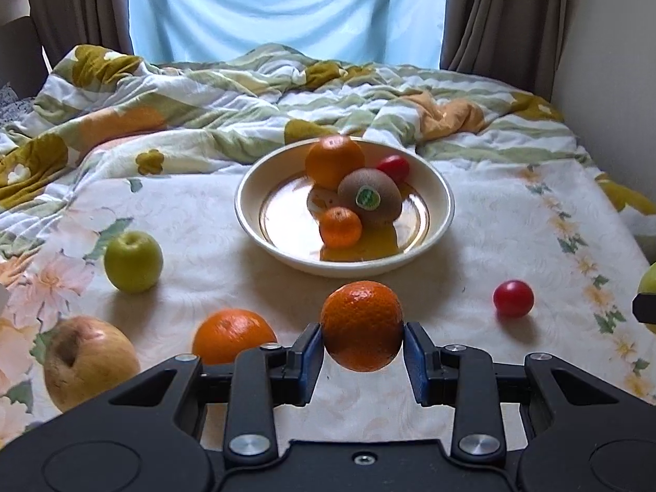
Q1. True or false: from the camera, it is false that the red tomato @ [514, 295] is left of the kiwi?
A1. true

Q2. Starting your eye at the kiwi in the image and moving it to the red tomato @ [514, 295], does your gaze move left or right?
A2. right

Q3. If a printer prints this photo starting from its bottom edge, which of the kiwi or the red tomato @ [514, 295] gets printed first?
A3. the red tomato

